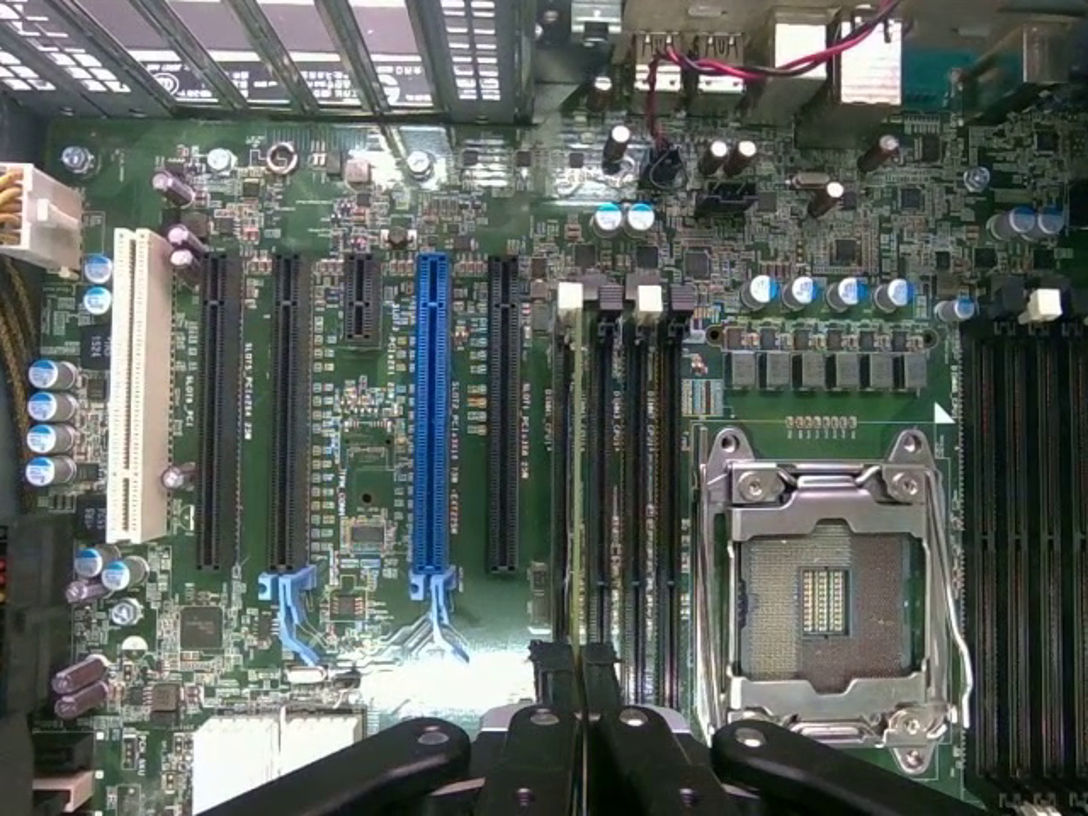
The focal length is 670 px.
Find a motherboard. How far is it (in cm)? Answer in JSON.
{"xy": [439, 398], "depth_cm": 19.4}
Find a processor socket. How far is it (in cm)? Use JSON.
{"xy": [828, 638], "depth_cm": 19.7}
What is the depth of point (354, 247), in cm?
19.8
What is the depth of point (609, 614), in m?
0.20
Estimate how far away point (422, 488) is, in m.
0.19
